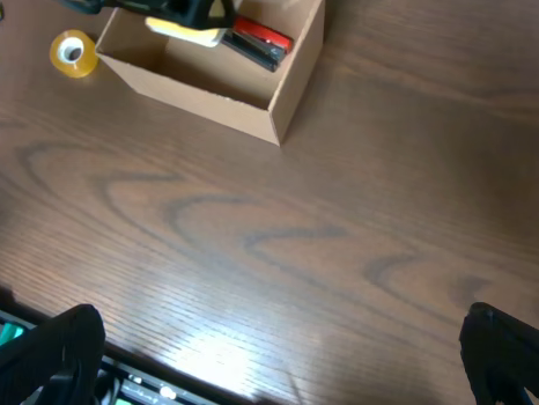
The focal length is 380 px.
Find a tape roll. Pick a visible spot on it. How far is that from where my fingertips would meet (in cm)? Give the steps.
Where the fingertips would meet: at (275, 333), depth ~ 9.5 cm
Tape roll: at (73, 56), depth ~ 47.6 cm
Ahead = object depth - fingertip depth = 47.6 - 9.5 = 38.1 cm
Right of the fingertips ~ -25.9 cm
Down from the fingertips ~ -21.2 cm
Distance = sqrt(ahead**2 + right**2 + down**2) = sqrt(38.1**2 + (-25.9)**2 + (-21.2)**2) = 50.7 cm
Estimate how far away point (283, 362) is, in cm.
39.5
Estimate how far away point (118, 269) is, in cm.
42.9
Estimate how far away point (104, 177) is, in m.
0.449
